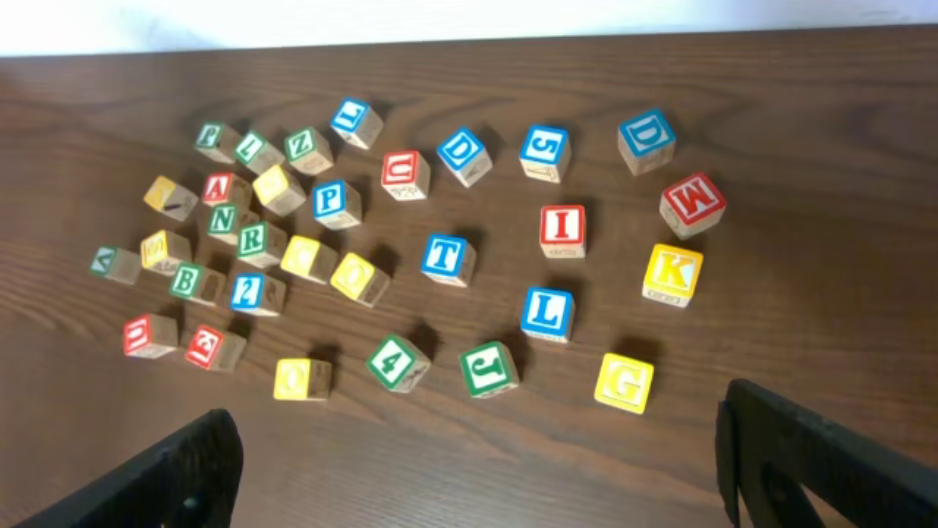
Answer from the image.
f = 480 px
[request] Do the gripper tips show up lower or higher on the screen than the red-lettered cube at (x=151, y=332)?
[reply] lower
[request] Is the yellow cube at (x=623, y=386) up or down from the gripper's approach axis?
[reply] down
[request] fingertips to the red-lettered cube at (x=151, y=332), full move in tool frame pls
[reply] 28.2 cm to the left, 16.1 cm down, 28.4 cm forward
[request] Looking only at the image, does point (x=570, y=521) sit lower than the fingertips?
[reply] yes
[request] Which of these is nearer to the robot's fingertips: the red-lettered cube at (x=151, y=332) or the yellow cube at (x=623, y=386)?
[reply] the yellow cube
